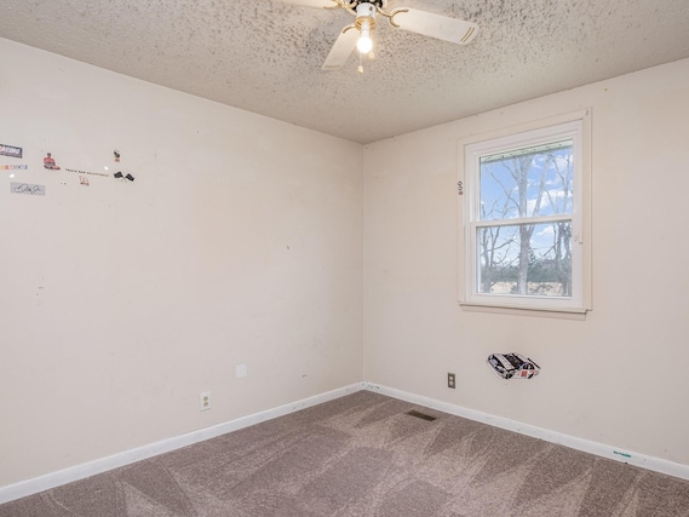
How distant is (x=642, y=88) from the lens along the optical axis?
8.25ft

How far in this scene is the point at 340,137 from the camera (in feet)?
12.8

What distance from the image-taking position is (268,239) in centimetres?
338

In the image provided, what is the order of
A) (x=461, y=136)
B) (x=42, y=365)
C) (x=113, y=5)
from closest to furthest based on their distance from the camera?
1. (x=113, y=5)
2. (x=42, y=365)
3. (x=461, y=136)

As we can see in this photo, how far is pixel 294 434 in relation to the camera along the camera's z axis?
3032 millimetres

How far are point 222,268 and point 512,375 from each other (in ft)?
7.56

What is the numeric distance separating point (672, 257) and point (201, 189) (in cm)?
306

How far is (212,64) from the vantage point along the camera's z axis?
8.18ft

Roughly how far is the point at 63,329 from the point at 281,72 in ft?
6.53

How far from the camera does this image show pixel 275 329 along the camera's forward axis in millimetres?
3414

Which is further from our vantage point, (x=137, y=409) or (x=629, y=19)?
(x=137, y=409)

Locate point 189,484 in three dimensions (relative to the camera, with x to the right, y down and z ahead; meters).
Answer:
(-0.87, 1.28, 2.35)

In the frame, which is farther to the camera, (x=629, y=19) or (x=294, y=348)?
(x=294, y=348)

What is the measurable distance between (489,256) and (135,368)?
267 cm

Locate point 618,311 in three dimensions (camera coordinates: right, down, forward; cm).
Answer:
(175, 34, 260)

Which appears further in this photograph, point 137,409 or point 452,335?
point 452,335

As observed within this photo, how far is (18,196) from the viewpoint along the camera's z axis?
90.0 inches

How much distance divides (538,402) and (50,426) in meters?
3.09

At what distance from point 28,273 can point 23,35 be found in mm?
1253

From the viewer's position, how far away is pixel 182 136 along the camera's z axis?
114 inches

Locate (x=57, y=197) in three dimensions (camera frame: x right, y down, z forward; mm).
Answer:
(-1640, -346, 2402)

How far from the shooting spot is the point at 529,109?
3.01 metres

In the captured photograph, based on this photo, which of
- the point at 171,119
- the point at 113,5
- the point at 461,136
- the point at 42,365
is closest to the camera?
the point at 113,5
